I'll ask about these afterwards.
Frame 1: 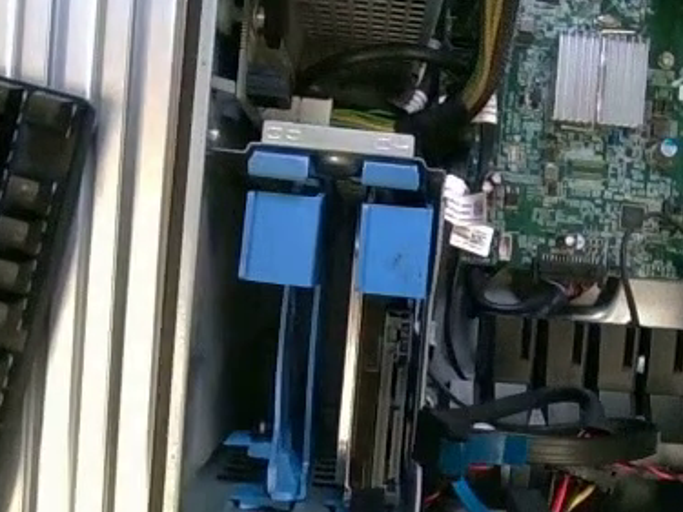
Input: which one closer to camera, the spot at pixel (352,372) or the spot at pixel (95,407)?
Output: The spot at pixel (352,372) is nearer.
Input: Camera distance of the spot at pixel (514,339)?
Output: Somewhere near 0.273 m.
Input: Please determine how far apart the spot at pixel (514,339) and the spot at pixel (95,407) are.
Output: Just about 0.225 m.
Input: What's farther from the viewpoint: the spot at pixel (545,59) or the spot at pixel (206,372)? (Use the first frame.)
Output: The spot at pixel (545,59) sits farther back.
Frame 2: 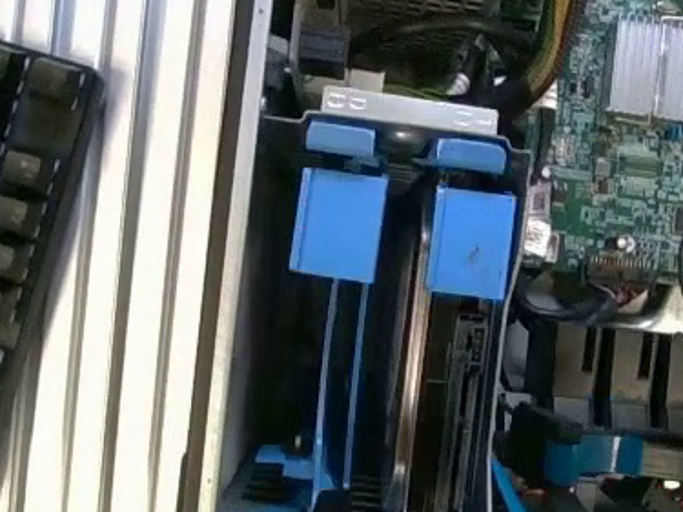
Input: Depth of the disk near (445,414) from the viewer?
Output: It's about 0.186 m away.
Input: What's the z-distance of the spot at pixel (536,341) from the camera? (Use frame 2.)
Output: Somewhere near 0.258 m.
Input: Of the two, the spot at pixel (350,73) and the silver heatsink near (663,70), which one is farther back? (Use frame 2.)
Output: The silver heatsink near (663,70) is farther.
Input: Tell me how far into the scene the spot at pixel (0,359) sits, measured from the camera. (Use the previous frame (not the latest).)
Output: I'd say 0.347 m.
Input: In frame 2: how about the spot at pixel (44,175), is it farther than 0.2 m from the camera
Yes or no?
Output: Yes.
